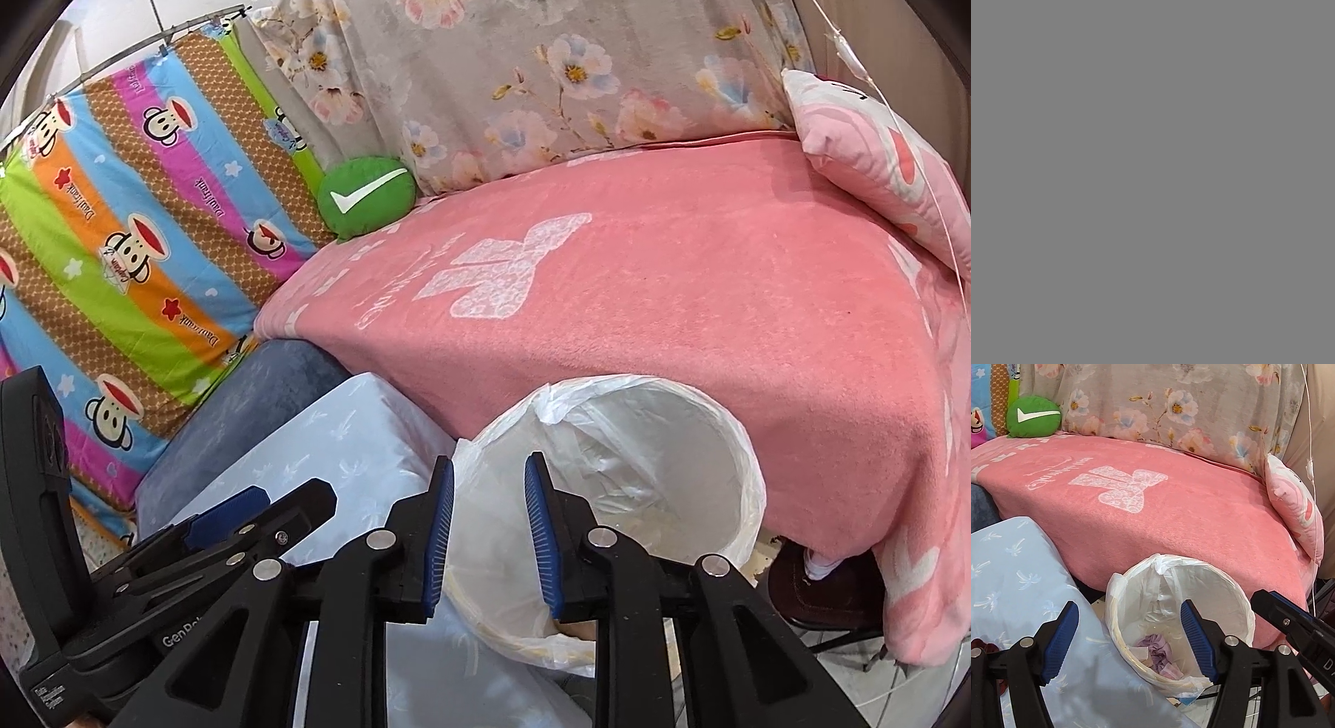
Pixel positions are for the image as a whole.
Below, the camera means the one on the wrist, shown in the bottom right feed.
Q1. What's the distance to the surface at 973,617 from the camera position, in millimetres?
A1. 189 mm

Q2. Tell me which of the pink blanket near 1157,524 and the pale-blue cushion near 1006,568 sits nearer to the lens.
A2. The pale-blue cushion

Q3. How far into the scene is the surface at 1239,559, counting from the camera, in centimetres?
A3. 37.6 cm

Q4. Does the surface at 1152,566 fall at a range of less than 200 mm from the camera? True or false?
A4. False

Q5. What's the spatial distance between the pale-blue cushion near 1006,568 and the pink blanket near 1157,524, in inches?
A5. 12.3 in

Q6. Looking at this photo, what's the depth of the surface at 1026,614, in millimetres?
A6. 232 mm

